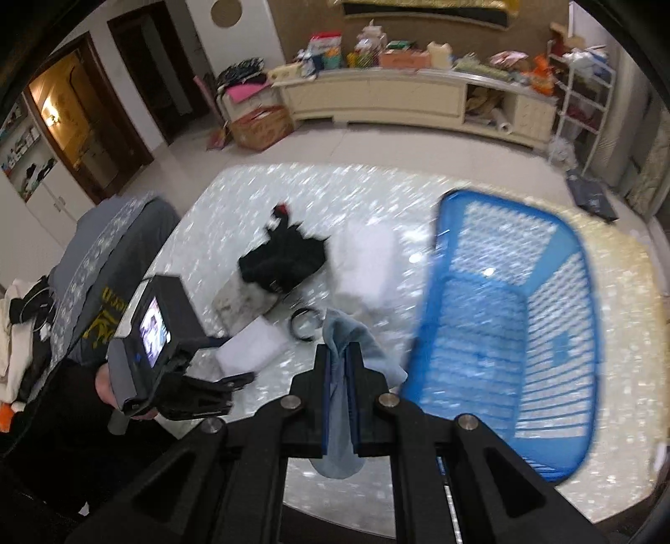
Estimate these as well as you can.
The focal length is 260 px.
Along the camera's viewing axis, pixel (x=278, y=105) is 1441mm out.
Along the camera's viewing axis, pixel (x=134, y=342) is 196mm out.
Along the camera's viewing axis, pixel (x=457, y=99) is 1061mm out.
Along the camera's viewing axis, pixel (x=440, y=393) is 253mm out.
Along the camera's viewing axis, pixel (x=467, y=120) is 1184mm out.
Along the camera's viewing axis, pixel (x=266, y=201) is 494mm out.
